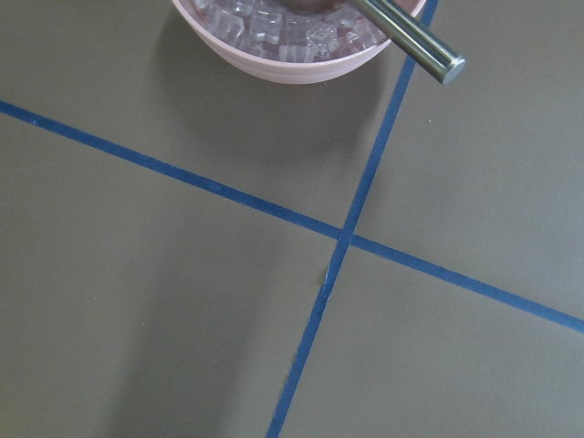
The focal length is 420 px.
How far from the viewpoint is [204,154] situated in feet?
1.21

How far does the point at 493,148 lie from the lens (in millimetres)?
376

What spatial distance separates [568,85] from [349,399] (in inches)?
13.47

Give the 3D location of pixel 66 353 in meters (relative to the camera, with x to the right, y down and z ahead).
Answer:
(-0.186, 0.112, 0.346)

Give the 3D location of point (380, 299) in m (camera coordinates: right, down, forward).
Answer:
(0.074, 0.070, 0.358)

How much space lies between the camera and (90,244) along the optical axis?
0.36 m

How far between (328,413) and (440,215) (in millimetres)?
192

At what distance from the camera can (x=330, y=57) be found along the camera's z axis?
32.3 centimetres

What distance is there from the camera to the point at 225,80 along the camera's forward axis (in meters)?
0.38

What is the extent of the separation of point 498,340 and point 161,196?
0.31 m

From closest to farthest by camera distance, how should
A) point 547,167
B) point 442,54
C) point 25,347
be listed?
point 442,54 < point 25,347 < point 547,167

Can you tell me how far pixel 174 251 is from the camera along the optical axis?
35.8 centimetres

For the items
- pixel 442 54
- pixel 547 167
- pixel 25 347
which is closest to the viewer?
pixel 442 54

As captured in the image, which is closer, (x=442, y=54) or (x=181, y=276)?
(x=442, y=54)

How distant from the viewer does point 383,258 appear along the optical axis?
36.2cm

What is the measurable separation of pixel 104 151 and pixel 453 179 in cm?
30.6

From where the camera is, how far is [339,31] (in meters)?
0.32

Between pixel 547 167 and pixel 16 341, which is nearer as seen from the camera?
pixel 16 341

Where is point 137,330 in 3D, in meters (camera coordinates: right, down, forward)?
(-0.129, 0.094, 0.350)

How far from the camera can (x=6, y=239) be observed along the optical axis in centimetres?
35.4

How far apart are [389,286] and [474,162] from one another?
0.440 feet

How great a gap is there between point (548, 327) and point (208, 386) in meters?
0.29
